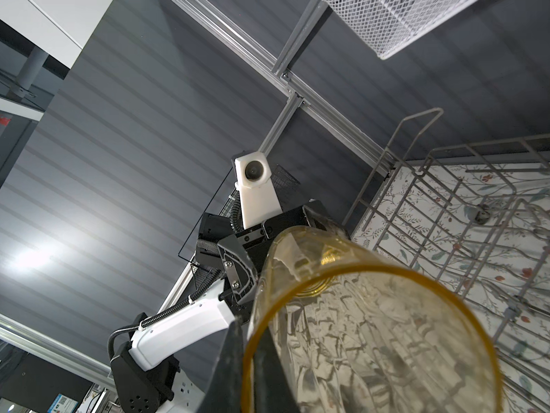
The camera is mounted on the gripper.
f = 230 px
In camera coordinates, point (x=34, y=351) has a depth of 60.7 centimeters.
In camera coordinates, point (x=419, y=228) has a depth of 57.9 centimeters.
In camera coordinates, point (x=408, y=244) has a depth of 57.9 centimeters.
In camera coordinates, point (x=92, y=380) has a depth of 65.7 centimeters.
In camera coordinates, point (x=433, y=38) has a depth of 38.8 centimeters.
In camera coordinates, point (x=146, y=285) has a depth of 69.2 centimeters.
